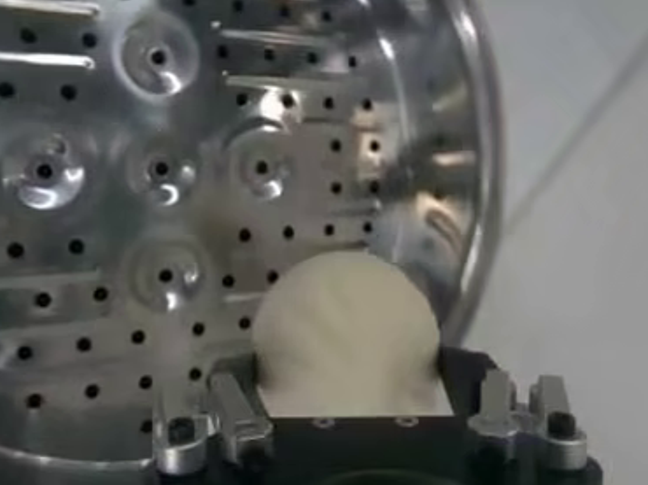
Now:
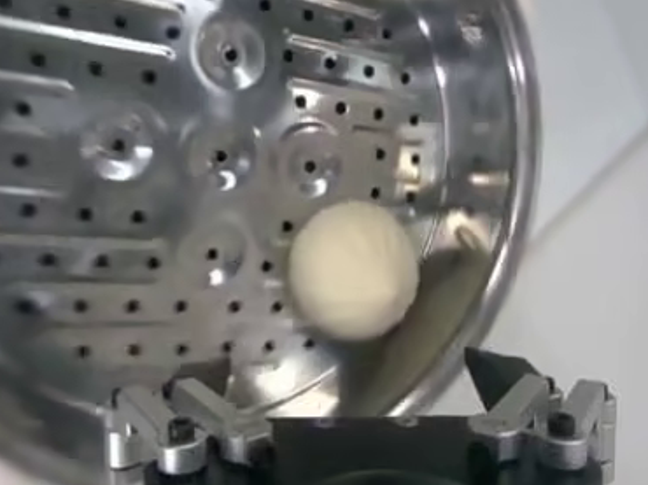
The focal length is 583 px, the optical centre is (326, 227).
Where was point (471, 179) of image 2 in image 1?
[437, 160]
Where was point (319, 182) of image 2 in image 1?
[274, 184]
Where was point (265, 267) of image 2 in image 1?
[226, 281]
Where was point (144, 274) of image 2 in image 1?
[91, 307]
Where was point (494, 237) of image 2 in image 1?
[467, 220]
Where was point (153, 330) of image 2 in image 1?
[109, 367]
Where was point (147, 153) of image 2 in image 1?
[78, 175]
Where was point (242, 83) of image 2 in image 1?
[174, 86]
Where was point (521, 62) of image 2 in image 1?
[472, 28]
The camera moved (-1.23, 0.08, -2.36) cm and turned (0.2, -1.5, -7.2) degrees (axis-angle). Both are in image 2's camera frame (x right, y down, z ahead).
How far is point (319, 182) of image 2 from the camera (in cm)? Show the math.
In image 1: (274, 184)
Lens distortion: small
With the camera's turn undone = (274, 184) rotated by (-0.2, 1.5, 7.2) degrees = (295, 181)
Parallax in x = 295 - 319 = -24 px
Pixels from centre = 295 - 326 = -31 px
Depth = (focal length * move right - pixels from centre * move ahead) / parallax = (583 * (-1.23) - (-31) * (-2.36)) / (-24) = (-717.09 - 73.16) / (-24) = -790.25 / (-24) = 32.9 cm
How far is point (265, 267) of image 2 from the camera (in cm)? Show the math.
In image 1: (226, 281)
Lens distortion: small
With the camera's turn undone = (226, 281) rotated by (-0.2, 1.5, 7.2) degrees = (236, 271)
Parallax in x = 236 - 265 = -29 px
Pixels from centre = 236 - 326 = -90 px
Depth = (focal length * move right - pixels from centre * move ahead) / parallax = (583 * (-1.23) - (-90) * (-2.36)) / (-29) = (-717.09 - 212.4) / (-29) = -929.49 / (-29) = 32.1 cm
